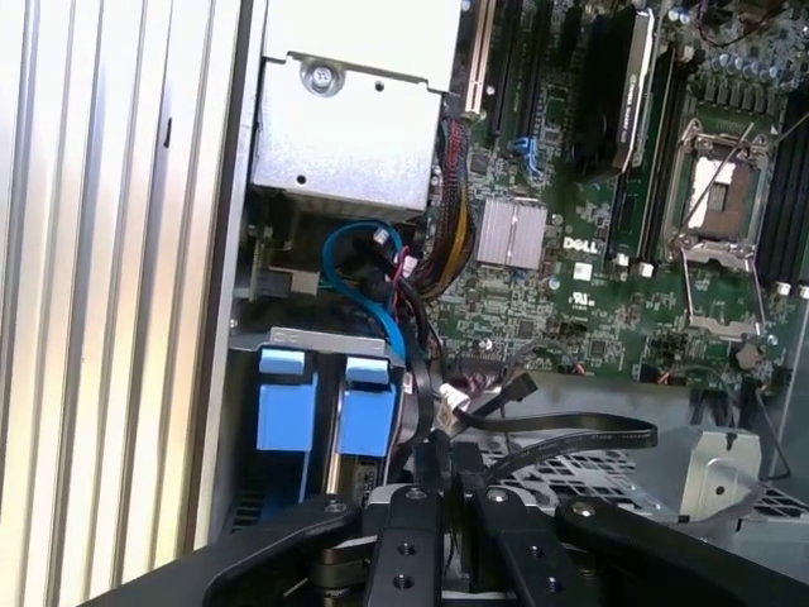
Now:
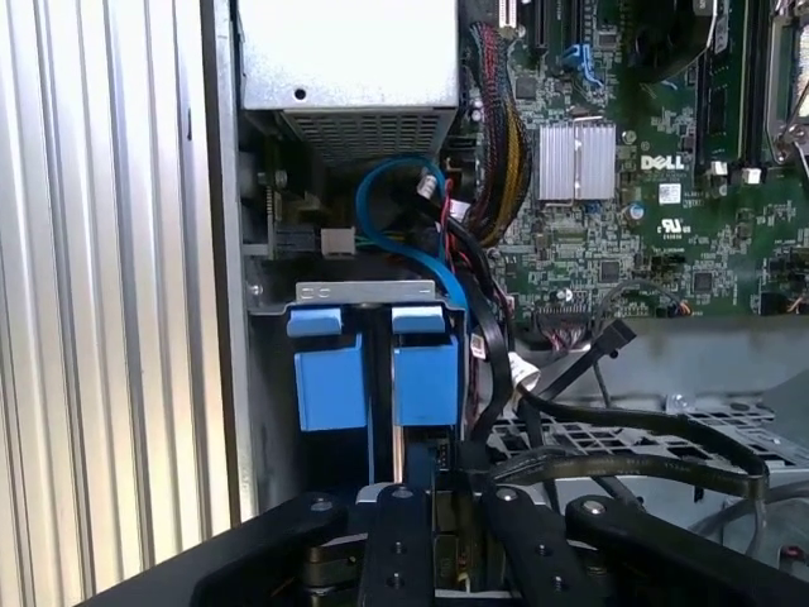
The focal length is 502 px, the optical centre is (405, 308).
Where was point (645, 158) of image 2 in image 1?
[567, 239]
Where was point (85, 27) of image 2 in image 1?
[77, 23]
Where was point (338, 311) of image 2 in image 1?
[302, 355]
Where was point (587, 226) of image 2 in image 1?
[512, 289]
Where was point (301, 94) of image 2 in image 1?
[302, 179]
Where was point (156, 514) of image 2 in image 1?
[75, 499]
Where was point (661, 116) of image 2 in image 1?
[585, 207]
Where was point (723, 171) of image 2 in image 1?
[625, 262]
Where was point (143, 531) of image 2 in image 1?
[58, 515]
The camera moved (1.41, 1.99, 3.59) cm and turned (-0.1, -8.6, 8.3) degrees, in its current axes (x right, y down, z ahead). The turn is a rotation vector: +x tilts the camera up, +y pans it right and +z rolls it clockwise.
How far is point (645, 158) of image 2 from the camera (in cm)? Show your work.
Same point in image 1: (567, 239)
Lens distortion: small
Corrected for the turn = (567, 239) rotated by (0.1, 8.6, -8.3) degrees = (642, 204)
Parallax in y = 204 - 158 = 46 px
Pixels from centre = 204 - 308 = -104 px
Depth = (focal length × move down - pixels from centre × move ahead) / parallax = (502 × 1.99 - (-104) × 3.59) / 46 = (998.98 - (-373.36)) / 46 = 1372.34 / 46 = 29.8 cm
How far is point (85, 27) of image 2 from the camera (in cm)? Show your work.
Same point in image 1: (77, 23)
Lens distortion: small
Corrected for the turn = (77, 23) rotated by (0.1, 8.6, -8.3) degrees = (142, 87)
Parallax in y = 87 - 27 = 60 px
Pixels from centre = 87 - 308 = -221 px
Depth = (focal length × move down - pixels from centre × move ahead) / parallax = (502 × 1.99 - (-221) × 3.59) / 60 = (998.98 - (-793.39)) / 60 = 1792.37 / 60 = 29.9 cm
